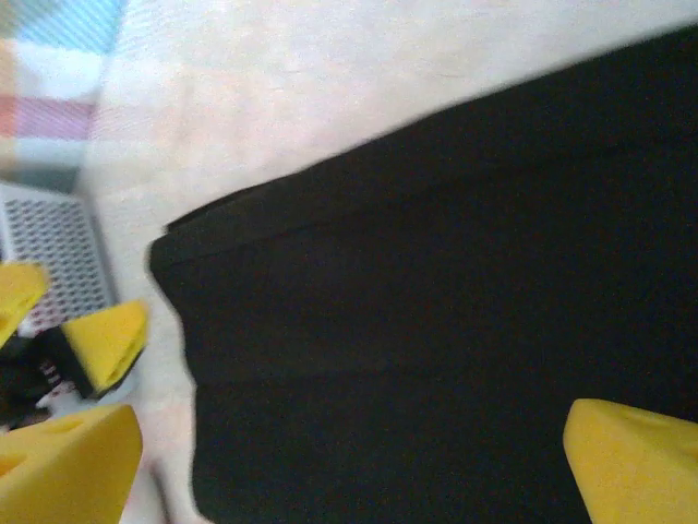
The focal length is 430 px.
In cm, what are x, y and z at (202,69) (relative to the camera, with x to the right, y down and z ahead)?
(-9.5, -13.0, 28.4)

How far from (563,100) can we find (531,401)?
92 mm

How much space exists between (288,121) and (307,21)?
0.154 ft

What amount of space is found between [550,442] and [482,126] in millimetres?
102

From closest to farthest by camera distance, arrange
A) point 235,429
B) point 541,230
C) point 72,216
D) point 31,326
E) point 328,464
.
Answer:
point 541,230, point 328,464, point 235,429, point 31,326, point 72,216

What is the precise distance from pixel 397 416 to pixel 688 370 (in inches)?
4.14

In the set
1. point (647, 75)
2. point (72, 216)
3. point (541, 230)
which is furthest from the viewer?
point (72, 216)

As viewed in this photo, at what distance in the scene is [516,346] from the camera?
0.140 metres

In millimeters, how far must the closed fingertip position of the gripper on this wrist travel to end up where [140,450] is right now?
48

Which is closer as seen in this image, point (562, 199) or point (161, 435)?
point (562, 199)

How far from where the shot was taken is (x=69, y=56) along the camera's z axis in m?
0.424

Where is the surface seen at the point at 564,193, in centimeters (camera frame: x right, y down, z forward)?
(6.3, -2.0, 12.1)

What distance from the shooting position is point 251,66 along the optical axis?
0.239 metres

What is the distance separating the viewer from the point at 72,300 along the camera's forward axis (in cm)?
52.2

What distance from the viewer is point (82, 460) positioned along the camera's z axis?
75 millimetres

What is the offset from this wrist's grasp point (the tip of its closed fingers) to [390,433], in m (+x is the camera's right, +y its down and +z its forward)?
(0.019, 0.038, 0.091)

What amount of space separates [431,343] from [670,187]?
0.300 feet

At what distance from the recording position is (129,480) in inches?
3.56

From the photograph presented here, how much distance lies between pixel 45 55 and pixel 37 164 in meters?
0.232

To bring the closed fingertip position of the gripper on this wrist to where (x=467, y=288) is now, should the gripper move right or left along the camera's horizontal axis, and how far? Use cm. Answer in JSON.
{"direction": "right", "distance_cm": 4.2}

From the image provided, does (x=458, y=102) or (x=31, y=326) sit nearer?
(x=458, y=102)

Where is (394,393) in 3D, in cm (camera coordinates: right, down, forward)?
(2.1, 5.5, 18.2)

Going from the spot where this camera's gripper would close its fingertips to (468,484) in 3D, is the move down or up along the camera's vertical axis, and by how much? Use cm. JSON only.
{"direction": "down", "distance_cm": 4.6}

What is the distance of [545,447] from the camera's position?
0.136 meters

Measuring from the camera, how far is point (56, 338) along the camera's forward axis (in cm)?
30.6

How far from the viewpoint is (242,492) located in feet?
0.922

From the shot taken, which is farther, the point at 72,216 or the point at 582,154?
the point at 72,216
